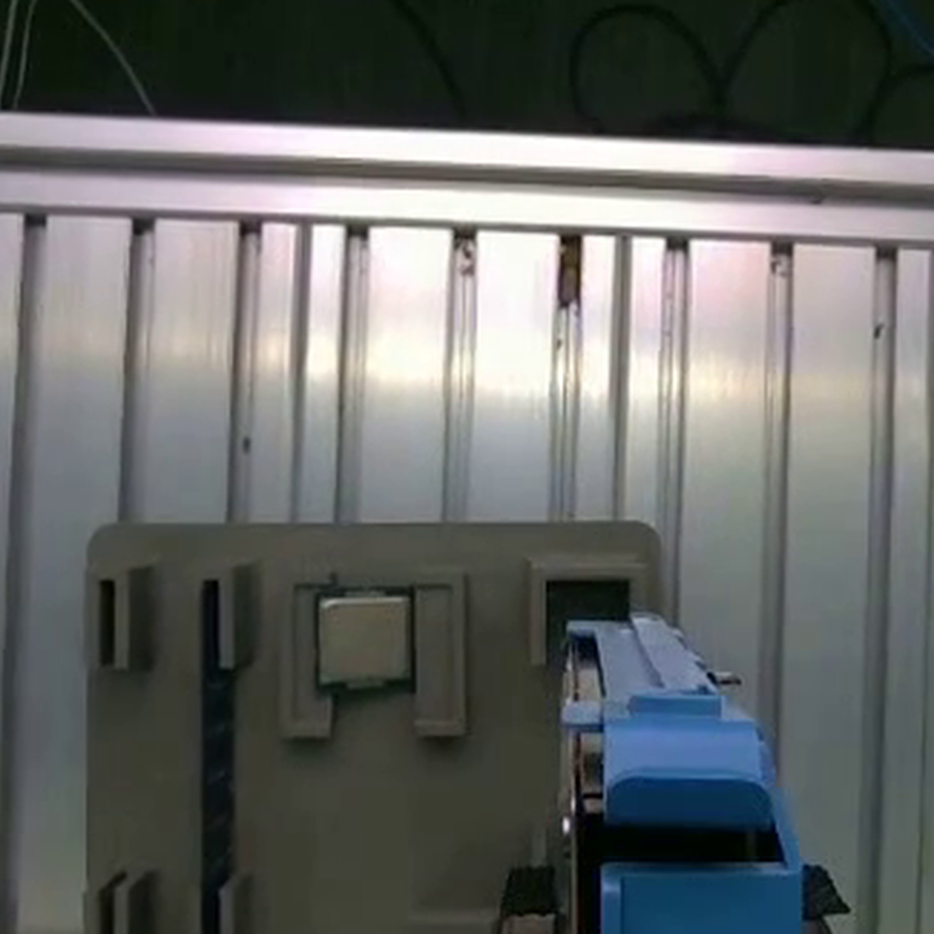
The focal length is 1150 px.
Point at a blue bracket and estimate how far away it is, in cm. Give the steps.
Position in the image: (696, 926)
Edge pixels: (602, 882), (800, 863)
Size in the image = √((800 − 602)² + (882 − 863)²) = 199 px
True size ≈ 2.1 cm
Depth = focal length × true size ÷ size in the image = 1150 × 2.1 ÷ 199 = 12.1 cm
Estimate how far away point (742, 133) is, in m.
1.277
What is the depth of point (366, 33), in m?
1.257
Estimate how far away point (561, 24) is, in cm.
126.6
